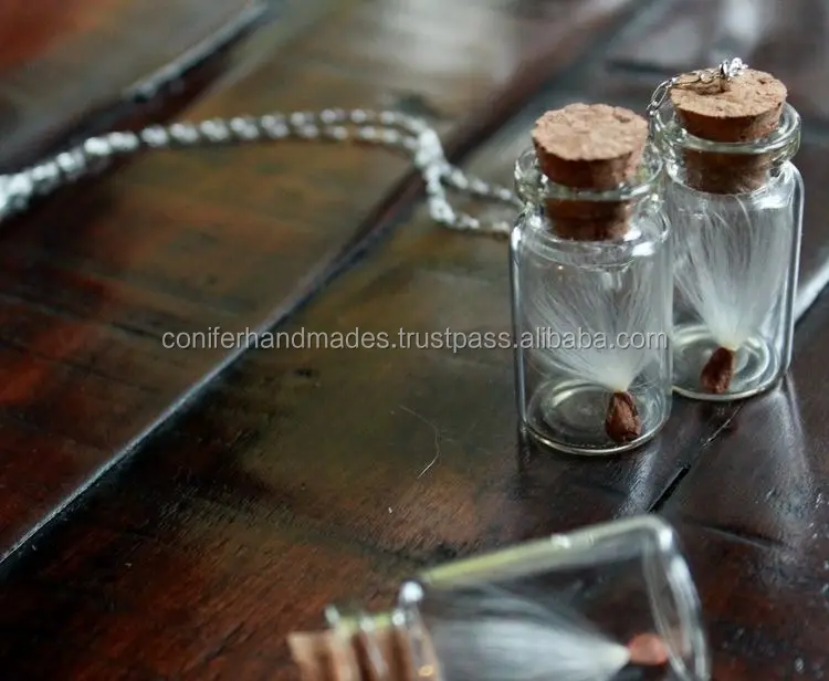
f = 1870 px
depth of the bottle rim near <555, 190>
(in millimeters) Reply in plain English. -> The camera is 222 mm from the bottle rim near <555, 190>.
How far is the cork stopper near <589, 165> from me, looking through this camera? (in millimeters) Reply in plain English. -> I'd estimate 219 mm.
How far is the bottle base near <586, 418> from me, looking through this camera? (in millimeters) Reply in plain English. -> Somewhere near 243 mm.
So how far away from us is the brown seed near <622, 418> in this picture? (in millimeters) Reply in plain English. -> Roughly 238 mm.
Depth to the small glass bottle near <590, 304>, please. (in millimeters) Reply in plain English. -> 239 mm or so.
